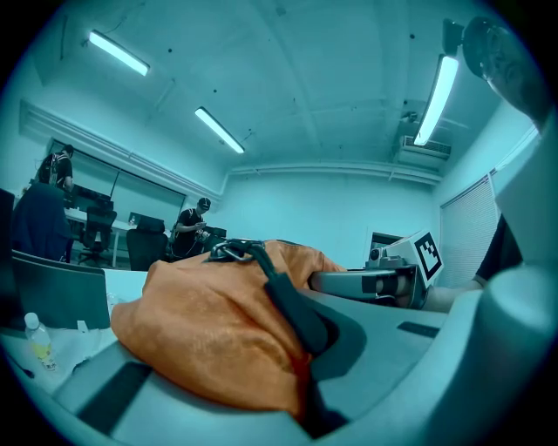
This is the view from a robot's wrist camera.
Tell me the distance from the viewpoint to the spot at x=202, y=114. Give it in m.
approx. 1.553m
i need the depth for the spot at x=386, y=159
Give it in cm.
approx. 215.5cm
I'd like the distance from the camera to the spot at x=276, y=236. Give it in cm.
approx. 267.6cm
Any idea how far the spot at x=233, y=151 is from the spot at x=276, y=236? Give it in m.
approx. 2.449m
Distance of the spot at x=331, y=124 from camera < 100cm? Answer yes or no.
no
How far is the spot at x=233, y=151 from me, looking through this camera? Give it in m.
approx. 3.058m
